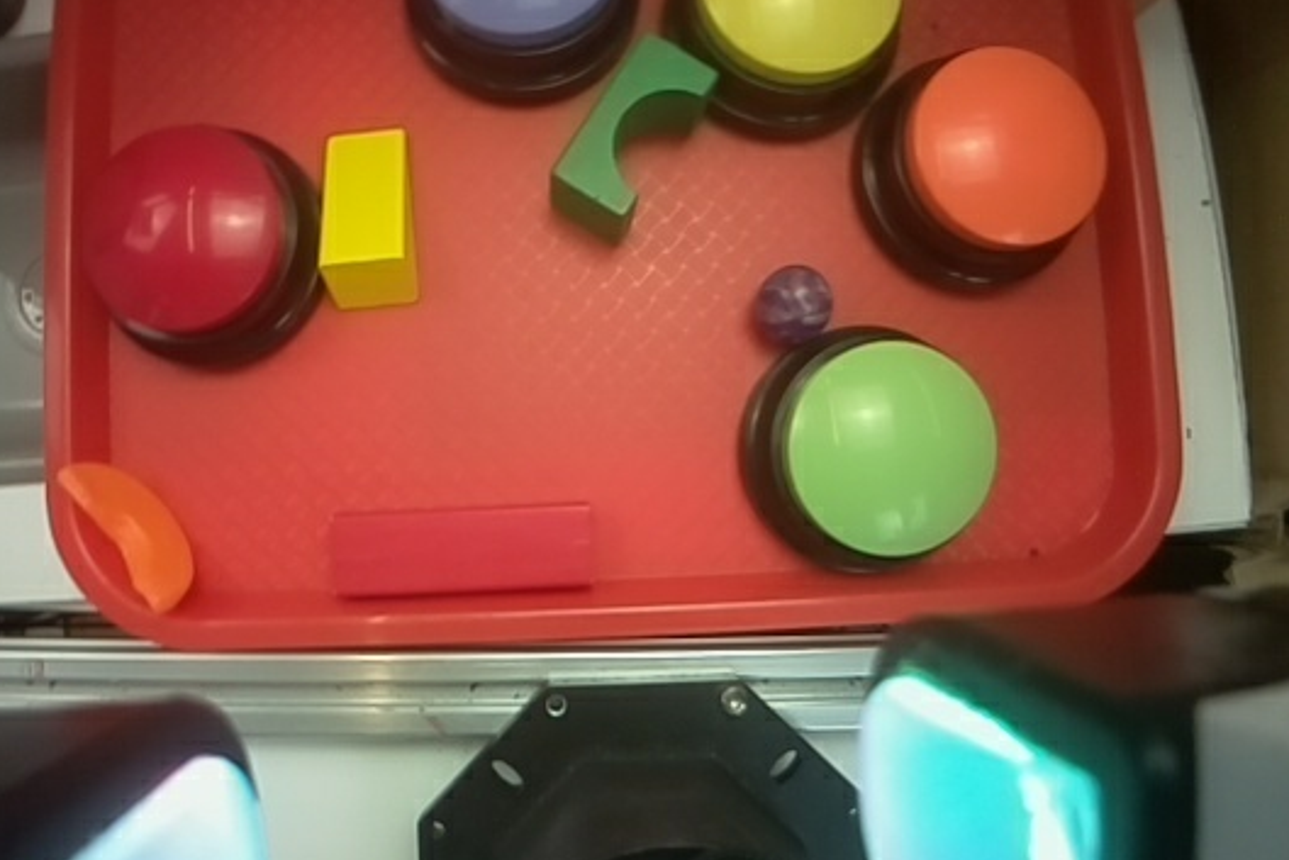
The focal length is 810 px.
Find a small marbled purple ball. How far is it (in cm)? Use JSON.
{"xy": [795, 303], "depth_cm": 27.1}
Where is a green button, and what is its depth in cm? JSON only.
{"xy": [875, 442], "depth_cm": 25.8}
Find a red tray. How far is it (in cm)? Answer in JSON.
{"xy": [634, 412], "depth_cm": 29.4}
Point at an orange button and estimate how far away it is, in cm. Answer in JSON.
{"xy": [1000, 154], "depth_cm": 26.2}
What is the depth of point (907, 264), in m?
0.296
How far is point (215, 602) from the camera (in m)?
0.286
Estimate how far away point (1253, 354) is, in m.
0.302
